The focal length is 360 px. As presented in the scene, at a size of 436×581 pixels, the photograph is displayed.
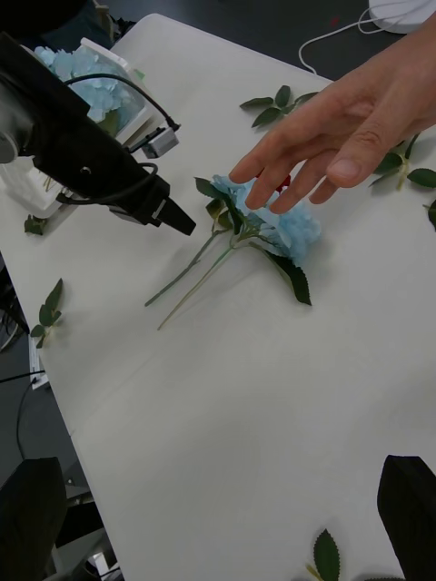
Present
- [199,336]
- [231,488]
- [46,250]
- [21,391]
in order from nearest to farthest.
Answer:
[231,488] < [199,336] < [46,250] < [21,391]

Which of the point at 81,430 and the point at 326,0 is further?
the point at 326,0

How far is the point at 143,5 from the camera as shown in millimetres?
2794

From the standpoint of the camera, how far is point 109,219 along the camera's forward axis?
0.732m

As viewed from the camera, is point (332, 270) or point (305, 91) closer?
point (332, 270)

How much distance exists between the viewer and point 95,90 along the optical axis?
2.358 ft

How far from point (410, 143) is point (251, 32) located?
206.3 centimetres

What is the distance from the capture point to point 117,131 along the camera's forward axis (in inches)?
31.05

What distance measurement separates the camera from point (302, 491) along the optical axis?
398 millimetres

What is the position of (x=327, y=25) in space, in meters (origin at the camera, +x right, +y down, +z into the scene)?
(0.588, -1.377, 1.825)

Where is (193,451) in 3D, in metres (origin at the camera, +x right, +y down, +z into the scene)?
(-0.026, 0.211, 0.469)

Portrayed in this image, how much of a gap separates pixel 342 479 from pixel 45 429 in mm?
1478

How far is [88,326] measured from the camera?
63.9 cm

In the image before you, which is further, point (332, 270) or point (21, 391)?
point (21, 391)

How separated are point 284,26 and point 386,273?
2109mm

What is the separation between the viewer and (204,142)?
2.291 ft

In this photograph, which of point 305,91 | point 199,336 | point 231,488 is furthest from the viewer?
point 305,91

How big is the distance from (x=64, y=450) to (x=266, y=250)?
1.358 meters

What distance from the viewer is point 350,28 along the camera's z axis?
5.720 feet

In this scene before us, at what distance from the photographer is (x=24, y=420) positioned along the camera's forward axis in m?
1.599

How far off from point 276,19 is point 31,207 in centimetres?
201.6

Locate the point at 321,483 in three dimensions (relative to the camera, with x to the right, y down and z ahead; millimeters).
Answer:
(120, 214, 394)

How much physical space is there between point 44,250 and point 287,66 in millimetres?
632
